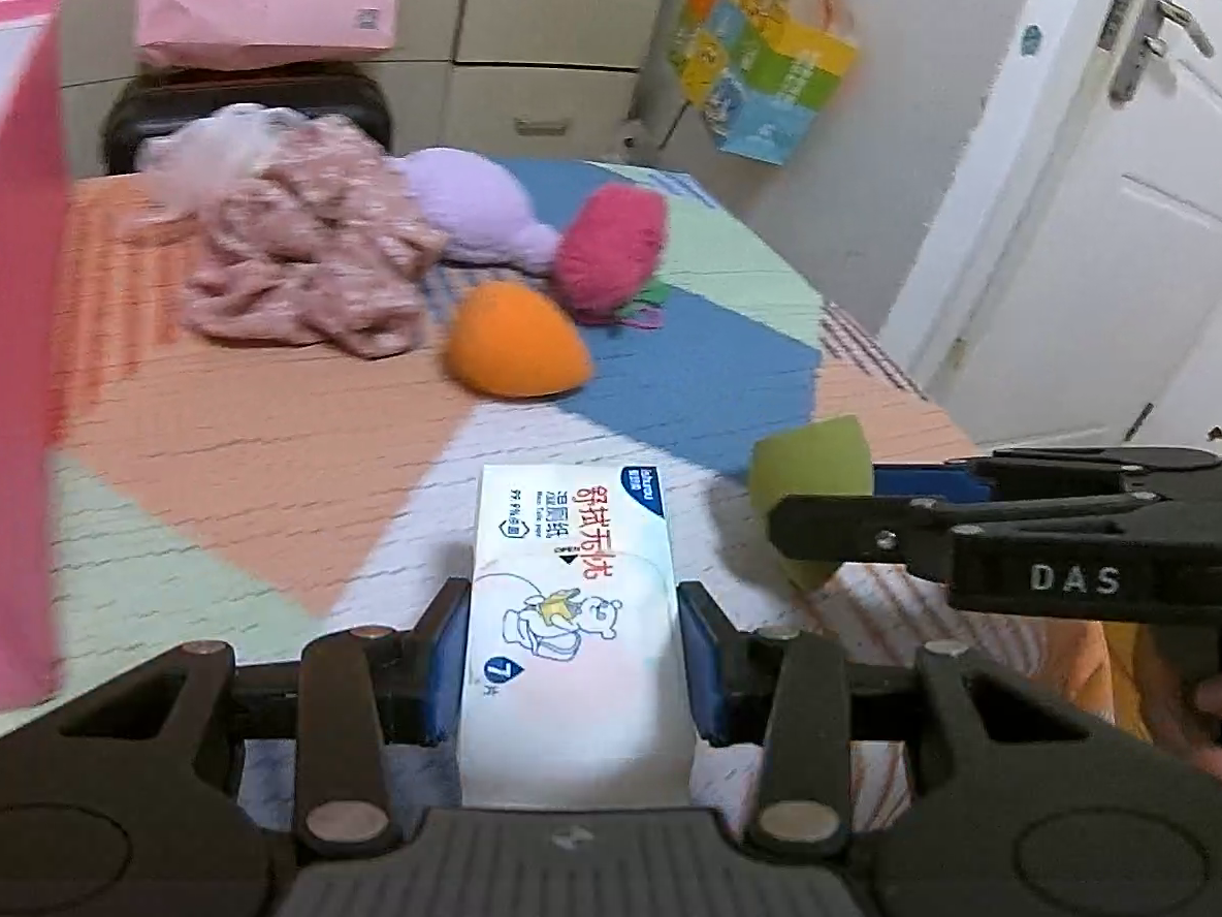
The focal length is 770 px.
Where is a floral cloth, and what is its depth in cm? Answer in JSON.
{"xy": [311, 254], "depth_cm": 28.4}
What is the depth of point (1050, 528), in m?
0.15
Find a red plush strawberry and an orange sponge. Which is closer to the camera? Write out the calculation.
Red plush strawberry: at (611, 245), depth ≈ 30.9 cm
Orange sponge: at (519, 346), depth ≈ 27.2 cm
Compare the depths: 27.2 < 30.9
Closer: orange sponge
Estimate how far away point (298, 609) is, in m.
0.20
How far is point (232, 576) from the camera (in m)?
0.20
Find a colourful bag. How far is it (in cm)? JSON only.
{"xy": [766, 61], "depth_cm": 80.9}
